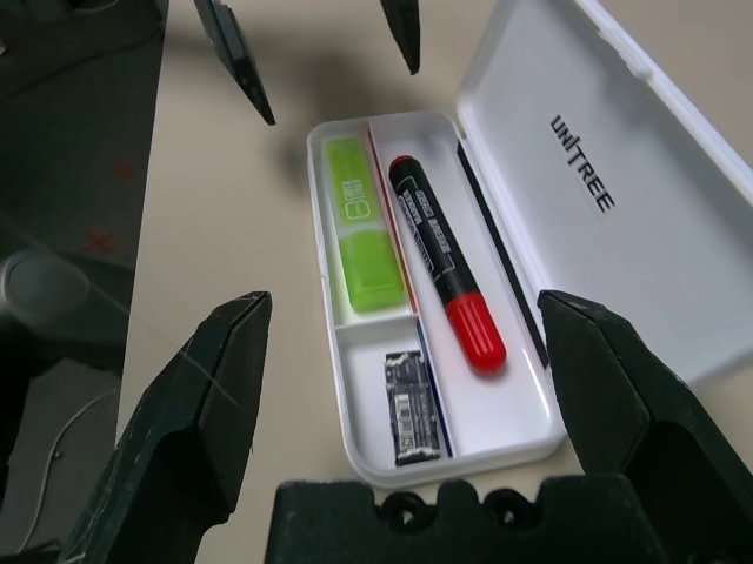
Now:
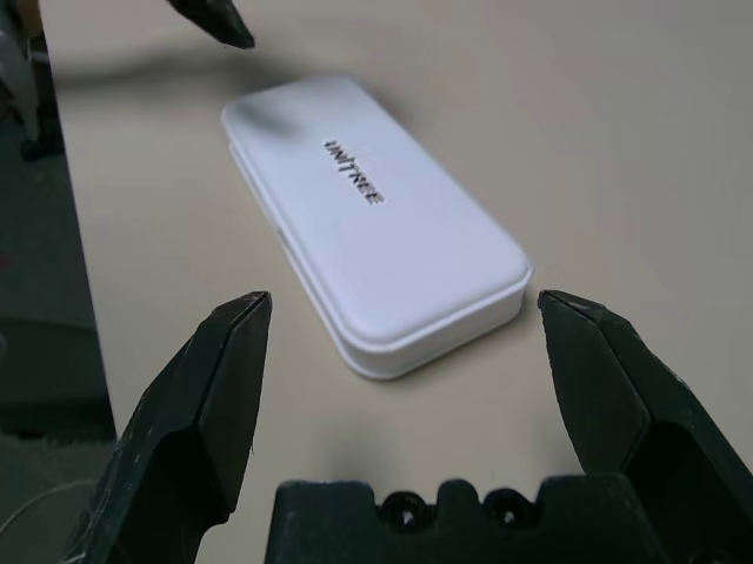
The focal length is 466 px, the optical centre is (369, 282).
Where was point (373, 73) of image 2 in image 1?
hidden
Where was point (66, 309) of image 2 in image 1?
hidden
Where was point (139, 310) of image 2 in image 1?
[171, 323]
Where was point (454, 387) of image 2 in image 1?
hidden
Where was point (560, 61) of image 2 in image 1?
[723, 103]
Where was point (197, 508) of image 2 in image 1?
on the gripper
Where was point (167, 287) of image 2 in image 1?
[204, 303]
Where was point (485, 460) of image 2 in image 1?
out of view
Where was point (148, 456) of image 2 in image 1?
on the gripper
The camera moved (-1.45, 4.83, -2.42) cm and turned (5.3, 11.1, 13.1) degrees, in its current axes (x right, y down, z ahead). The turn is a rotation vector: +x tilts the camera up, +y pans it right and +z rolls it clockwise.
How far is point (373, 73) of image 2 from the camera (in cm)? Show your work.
Match in image 1: hidden, so can't triangulate
Depth: about 34.6 cm
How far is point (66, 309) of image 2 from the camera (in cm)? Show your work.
Match in image 1: hidden, so can't triangulate
Depth: about 116.4 cm
